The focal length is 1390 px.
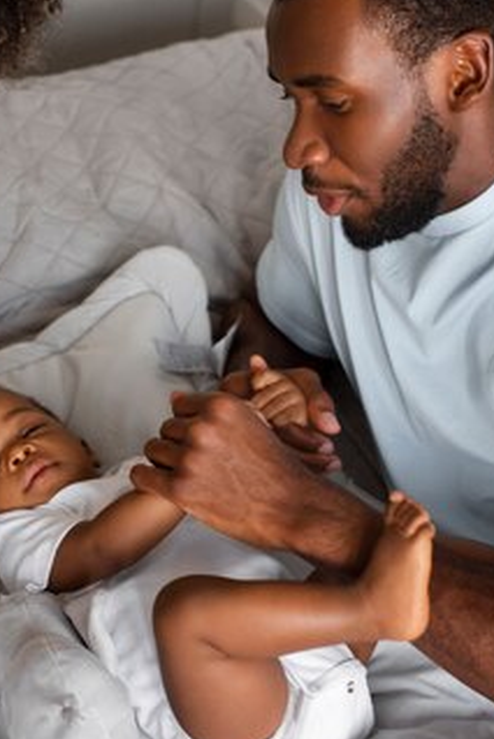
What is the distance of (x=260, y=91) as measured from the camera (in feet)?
7.14

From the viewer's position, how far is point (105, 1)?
281 cm

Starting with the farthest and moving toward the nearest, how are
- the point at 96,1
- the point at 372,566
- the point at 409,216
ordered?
the point at 96,1
the point at 409,216
the point at 372,566

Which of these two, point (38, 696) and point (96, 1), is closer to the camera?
point (38, 696)

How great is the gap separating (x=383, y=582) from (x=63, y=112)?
117 centimetres

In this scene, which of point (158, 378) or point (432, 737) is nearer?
point (432, 737)

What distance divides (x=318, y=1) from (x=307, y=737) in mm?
677

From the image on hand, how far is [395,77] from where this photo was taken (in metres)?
1.29

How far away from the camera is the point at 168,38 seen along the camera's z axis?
2.97 meters

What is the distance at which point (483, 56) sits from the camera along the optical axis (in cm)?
132

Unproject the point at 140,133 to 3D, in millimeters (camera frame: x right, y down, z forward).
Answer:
(-157, -346, 2049)

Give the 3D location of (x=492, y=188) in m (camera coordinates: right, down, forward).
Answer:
(0.23, -0.17, 1.36)

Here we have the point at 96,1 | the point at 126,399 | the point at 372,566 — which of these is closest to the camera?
the point at 372,566

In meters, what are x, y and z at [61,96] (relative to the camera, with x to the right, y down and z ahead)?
(-0.28, -0.42, 2.13)

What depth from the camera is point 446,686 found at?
1.39 metres

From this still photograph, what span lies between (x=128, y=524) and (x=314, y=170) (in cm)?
39

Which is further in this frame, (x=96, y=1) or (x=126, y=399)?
(x=96, y=1)

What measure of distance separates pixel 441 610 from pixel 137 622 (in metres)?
0.32

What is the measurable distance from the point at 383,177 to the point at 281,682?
48 cm

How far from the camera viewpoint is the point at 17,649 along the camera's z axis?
132 centimetres

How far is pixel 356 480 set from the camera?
168 centimetres

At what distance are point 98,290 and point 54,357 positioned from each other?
114 mm

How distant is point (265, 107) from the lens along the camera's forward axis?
7.05 ft
